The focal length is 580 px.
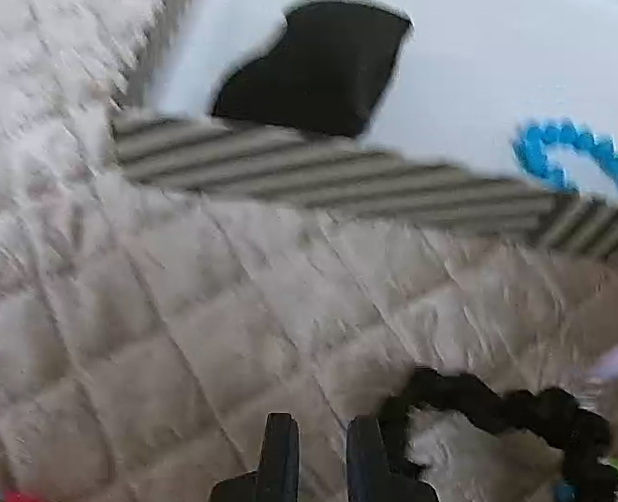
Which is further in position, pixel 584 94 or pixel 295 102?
pixel 584 94

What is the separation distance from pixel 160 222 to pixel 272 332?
0.183ft

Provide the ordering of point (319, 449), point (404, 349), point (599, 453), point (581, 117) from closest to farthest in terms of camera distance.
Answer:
point (599, 453), point (319, 449), point (404, 349), point (581, 117)

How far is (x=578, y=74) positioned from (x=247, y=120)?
19.4 centimetres

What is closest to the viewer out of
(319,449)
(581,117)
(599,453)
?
(599,453)

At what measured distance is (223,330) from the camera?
0.566 ft

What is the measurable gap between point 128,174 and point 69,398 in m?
0.08

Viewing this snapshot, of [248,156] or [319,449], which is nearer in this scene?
[319,449]

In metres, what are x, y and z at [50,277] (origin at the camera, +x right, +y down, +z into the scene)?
(-0.084, 0.008, 0.175)

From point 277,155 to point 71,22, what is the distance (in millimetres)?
152

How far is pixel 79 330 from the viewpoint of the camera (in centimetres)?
16.7

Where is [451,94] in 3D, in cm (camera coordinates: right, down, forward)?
(6.2, -6.9, 24.2)

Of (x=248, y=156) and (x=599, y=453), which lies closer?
(x=599, y=453)

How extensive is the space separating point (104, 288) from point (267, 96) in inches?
3.09

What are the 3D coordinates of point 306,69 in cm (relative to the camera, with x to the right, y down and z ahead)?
(-0.1, -5.7, 17.7)

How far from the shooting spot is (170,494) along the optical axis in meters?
0.14

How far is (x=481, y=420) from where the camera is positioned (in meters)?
0.15

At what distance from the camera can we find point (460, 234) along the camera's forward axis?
0.20 m

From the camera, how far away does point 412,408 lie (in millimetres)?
158

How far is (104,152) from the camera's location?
0.681 ft

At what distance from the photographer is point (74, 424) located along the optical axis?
150 millimetres

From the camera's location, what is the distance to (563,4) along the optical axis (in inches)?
12.16

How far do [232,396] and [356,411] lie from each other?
3.6cm
